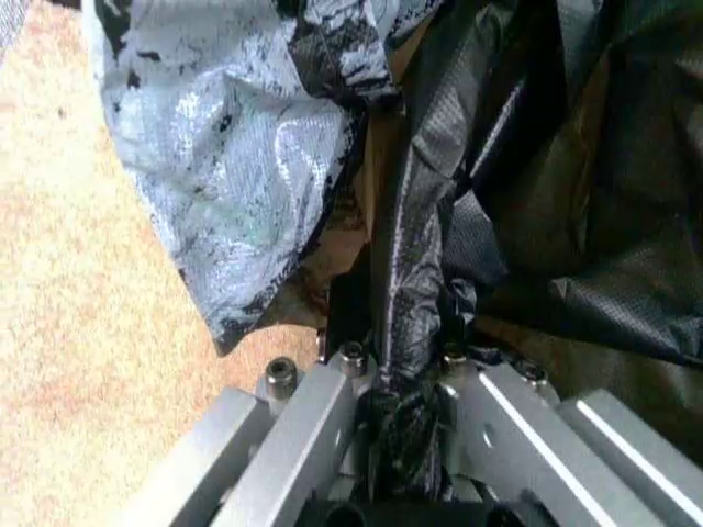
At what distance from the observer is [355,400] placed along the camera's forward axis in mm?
90

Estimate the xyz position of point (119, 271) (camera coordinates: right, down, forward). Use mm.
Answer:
(-236, 3, 361)

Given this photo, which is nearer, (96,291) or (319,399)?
(319,399)

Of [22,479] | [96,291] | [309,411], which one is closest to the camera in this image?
[309,411]

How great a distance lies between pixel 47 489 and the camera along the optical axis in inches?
11.83

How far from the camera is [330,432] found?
78 mm

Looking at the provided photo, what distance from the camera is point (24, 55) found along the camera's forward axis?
40.8 cm

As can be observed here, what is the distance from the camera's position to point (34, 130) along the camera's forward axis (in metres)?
0.385

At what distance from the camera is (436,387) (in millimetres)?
95

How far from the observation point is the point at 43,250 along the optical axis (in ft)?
1.156

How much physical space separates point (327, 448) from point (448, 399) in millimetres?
34

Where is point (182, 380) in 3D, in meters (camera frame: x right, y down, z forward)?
(-0.162, 0.082, 0.345)

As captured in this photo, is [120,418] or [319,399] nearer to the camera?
[319,399]

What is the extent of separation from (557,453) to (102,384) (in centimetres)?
38.3

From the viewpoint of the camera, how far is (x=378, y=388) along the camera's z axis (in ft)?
0.309

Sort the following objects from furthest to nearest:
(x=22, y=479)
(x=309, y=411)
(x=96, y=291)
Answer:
(x=96, y=291) > (x=22, y=479) > (x=309, y=411)

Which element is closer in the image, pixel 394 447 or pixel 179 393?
pixel 394 447

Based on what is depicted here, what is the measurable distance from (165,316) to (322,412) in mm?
335

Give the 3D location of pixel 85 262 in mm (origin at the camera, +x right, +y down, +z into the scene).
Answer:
(-268, -4, 357)

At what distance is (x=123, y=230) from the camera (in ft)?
1.225

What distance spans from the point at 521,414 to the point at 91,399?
379 mm

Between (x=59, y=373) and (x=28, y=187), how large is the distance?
158mm
